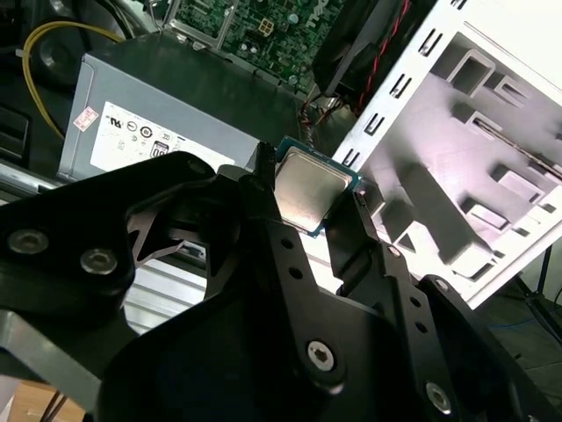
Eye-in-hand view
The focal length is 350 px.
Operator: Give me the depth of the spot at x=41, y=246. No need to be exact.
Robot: ~6 cm
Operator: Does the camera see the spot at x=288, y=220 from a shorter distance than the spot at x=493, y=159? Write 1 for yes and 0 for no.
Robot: 1
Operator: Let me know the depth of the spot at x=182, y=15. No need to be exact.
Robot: ~29 cm
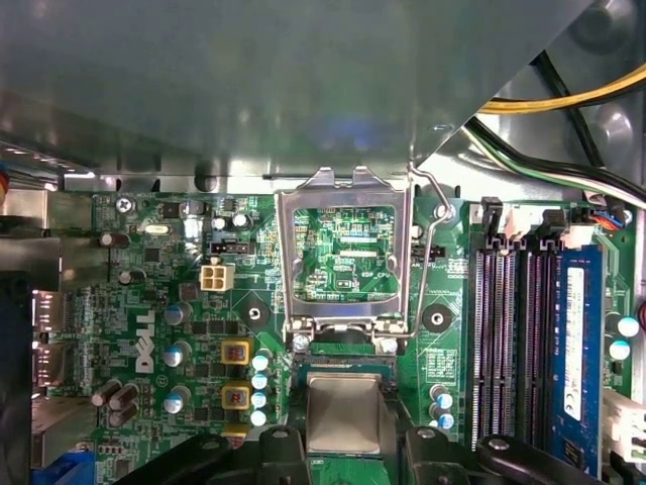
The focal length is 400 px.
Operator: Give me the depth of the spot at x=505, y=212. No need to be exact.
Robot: ~15 cm
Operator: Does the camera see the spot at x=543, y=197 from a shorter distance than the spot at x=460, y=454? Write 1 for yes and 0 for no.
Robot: 0
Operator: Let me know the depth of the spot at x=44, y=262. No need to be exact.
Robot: ~14 cm
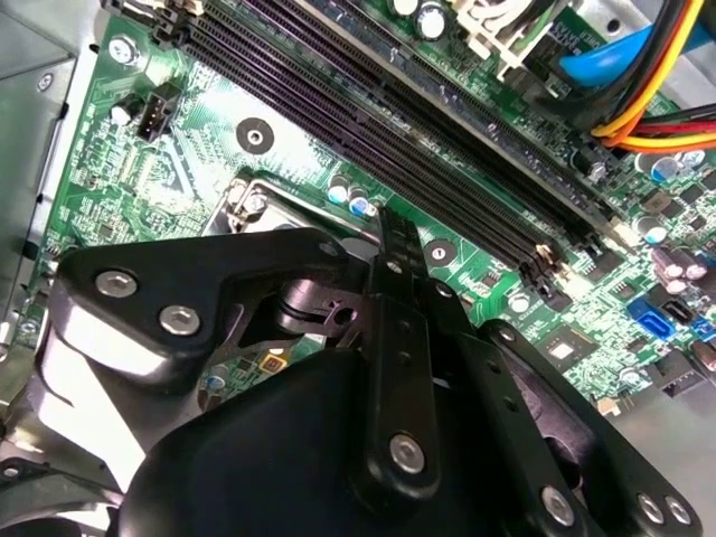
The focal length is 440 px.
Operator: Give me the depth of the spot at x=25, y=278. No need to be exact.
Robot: ~19 cm
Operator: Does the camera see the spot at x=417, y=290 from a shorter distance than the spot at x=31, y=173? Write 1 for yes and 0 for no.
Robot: 1
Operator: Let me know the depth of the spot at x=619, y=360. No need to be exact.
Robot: ~19 cm
